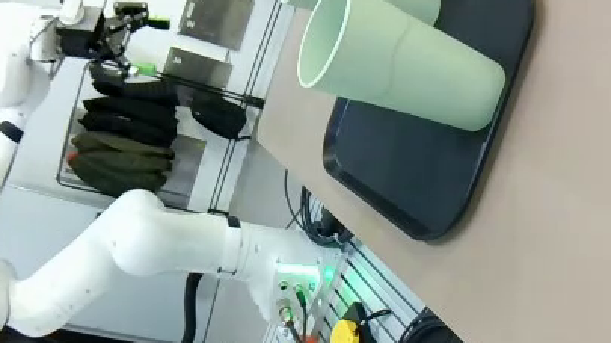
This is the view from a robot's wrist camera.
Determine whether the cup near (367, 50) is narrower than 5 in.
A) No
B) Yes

B)

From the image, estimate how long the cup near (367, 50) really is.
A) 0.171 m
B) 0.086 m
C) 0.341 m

A)

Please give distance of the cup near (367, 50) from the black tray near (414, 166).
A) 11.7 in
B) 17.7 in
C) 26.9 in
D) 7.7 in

D)

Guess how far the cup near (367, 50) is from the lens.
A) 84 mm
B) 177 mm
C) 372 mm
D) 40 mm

C)

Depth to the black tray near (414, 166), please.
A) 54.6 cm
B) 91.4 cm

A)

